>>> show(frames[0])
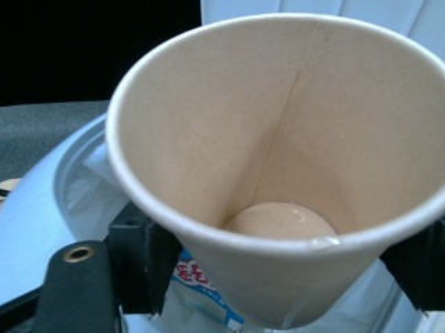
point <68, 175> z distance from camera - 6.6 in
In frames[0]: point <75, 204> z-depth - 6.6 in
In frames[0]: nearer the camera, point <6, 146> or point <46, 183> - point <46, 183>
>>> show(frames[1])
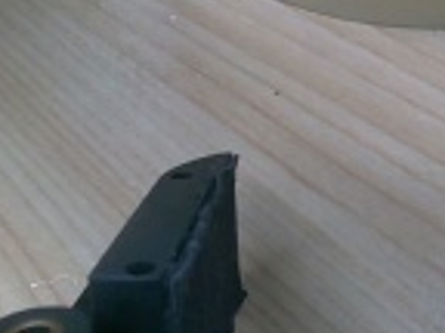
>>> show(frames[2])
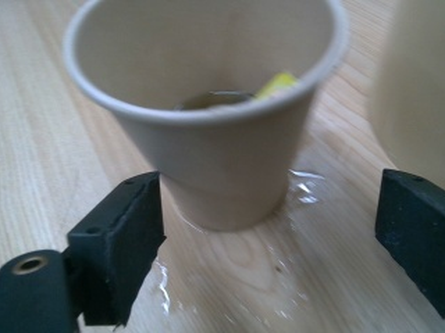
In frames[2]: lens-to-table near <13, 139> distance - 7.1 in
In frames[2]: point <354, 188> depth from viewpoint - 5.5 in
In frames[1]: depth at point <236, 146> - 4.9 in
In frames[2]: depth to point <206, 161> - 3.1 in
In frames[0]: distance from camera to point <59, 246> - 5.2 in
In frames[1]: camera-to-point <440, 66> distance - 5.0 in
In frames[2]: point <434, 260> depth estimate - 2.7 in
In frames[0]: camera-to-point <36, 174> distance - 6.4 in
